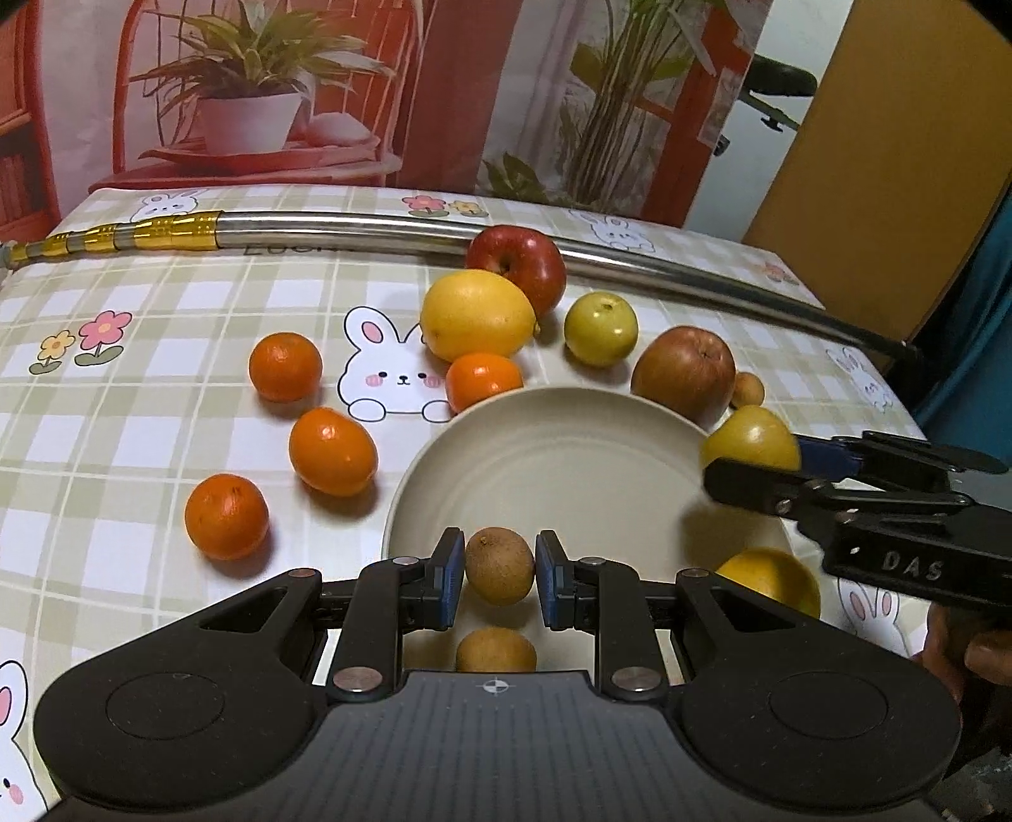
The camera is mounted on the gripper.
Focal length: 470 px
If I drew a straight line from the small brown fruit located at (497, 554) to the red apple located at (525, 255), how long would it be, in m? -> 0.193m
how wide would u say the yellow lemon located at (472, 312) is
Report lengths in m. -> 0.060m
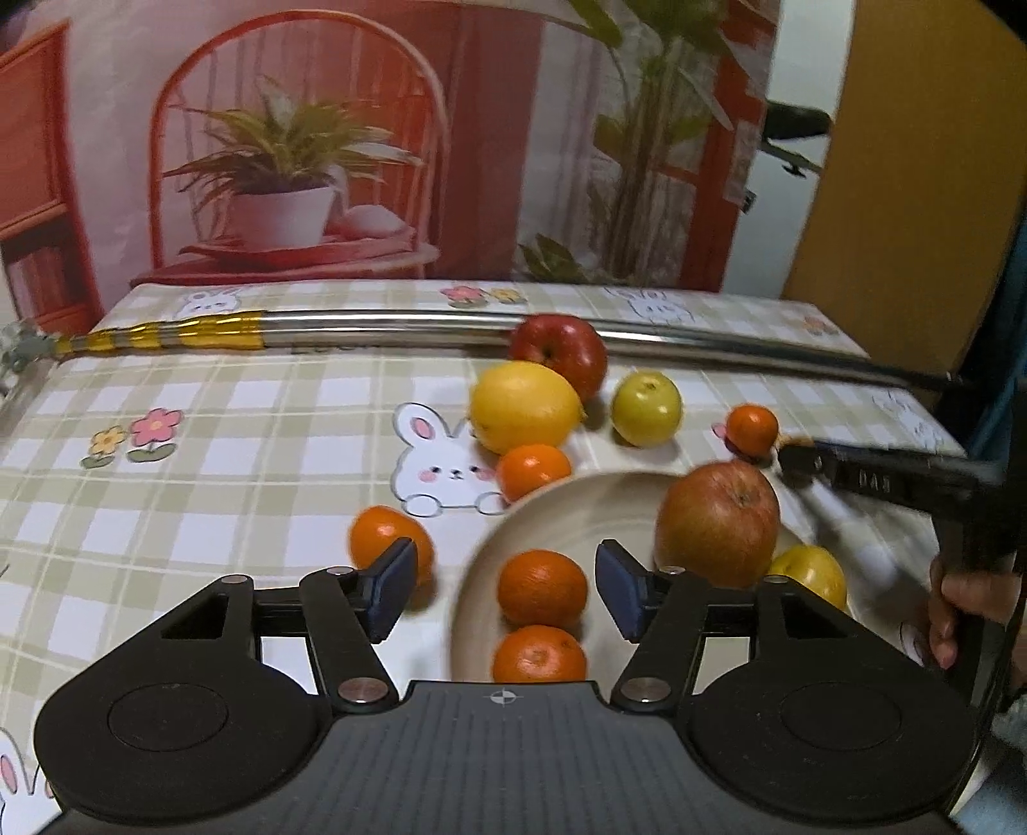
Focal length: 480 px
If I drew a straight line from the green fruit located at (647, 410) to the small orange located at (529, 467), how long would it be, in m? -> 0.090m
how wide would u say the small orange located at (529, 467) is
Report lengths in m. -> 0.023m
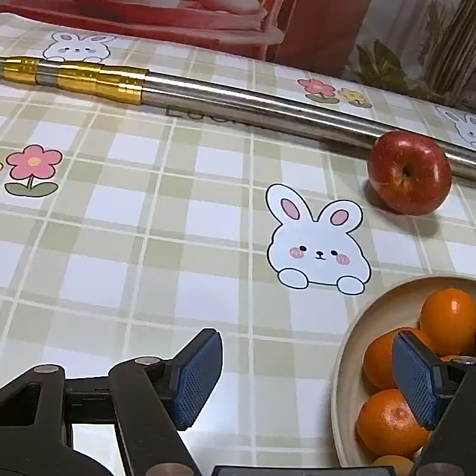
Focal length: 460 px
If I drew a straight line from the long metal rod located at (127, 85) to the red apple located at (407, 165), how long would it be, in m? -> 0.231m
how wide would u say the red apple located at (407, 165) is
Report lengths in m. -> 0.062m
